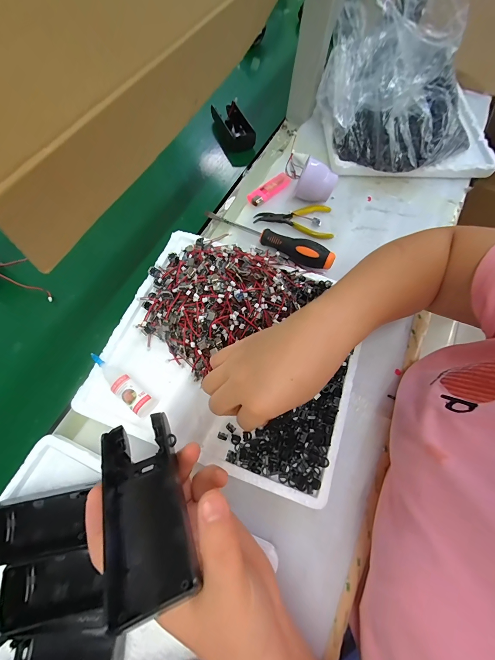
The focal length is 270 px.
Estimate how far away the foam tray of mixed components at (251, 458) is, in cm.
29.8
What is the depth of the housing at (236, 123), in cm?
47.4
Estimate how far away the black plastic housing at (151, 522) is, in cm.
16.9
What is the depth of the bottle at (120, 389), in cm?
28.5
